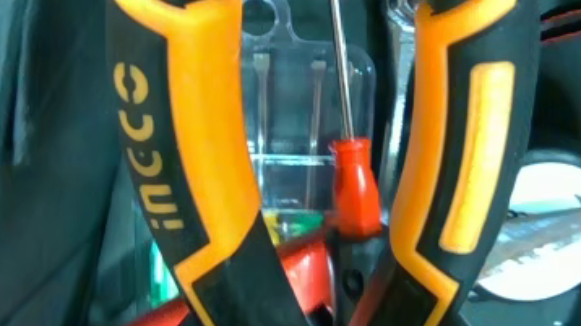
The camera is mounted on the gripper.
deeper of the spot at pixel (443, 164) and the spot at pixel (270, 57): spot at pixel (270, 57)
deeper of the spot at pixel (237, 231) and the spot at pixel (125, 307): spot at pixel (125, 307)
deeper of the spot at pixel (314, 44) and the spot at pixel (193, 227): spot at pixel (314, 44)
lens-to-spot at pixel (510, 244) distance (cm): 14.7
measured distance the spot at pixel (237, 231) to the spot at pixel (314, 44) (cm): 11.3
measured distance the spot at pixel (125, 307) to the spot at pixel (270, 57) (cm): 10.1
